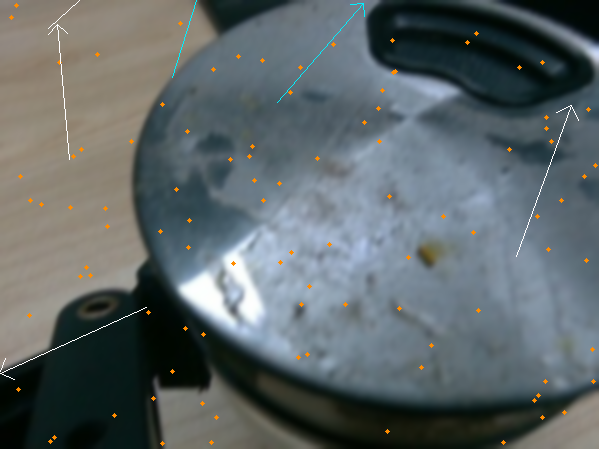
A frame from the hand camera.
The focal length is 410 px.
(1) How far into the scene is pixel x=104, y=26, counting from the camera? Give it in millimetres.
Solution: 264 millimetres.
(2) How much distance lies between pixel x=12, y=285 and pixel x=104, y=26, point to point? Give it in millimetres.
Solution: 182 millimetres.
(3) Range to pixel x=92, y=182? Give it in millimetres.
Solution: 185 millimetres.
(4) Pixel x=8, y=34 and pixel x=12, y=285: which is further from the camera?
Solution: Pixel x=8, y=34.
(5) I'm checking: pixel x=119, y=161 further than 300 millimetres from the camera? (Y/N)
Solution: N.
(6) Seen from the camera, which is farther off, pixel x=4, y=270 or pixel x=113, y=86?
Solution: Pixel x=113, y=86.
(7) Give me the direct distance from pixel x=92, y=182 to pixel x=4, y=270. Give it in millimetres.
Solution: 48 millimetres.
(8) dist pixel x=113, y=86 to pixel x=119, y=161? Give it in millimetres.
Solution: 59 millimetres.
